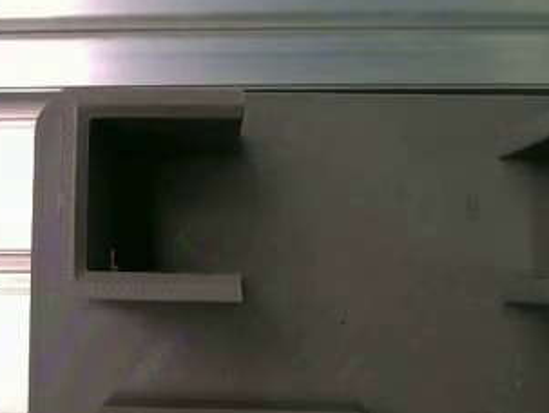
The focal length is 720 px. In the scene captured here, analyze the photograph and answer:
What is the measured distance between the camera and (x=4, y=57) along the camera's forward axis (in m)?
0.175

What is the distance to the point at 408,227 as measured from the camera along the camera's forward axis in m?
0.171

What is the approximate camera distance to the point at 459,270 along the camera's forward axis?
17.1 cm

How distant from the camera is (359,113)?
0.570 ft

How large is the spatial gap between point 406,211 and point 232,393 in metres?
0.058

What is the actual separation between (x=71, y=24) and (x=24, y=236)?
0.179ft

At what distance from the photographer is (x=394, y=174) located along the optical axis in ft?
0.566

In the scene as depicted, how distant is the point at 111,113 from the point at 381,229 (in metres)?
0.071

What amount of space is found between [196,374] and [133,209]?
4.1 cm

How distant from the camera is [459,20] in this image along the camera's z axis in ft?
0.608

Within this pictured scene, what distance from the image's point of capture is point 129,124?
5.41 inches

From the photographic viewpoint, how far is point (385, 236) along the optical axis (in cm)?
17.1

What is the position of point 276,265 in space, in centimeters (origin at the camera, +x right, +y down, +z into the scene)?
(0.0, 1.4, 16.8)

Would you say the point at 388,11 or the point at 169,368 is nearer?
the point at 169,368

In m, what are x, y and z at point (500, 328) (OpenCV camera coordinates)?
(0.051, 0.028, 0.171)

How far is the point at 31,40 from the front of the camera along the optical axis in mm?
175

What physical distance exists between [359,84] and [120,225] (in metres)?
0.067

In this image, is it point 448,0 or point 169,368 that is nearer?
point 169,368

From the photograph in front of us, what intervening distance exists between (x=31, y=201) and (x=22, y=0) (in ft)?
0.168

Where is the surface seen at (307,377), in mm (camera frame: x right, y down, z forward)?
(7, 39, 166)
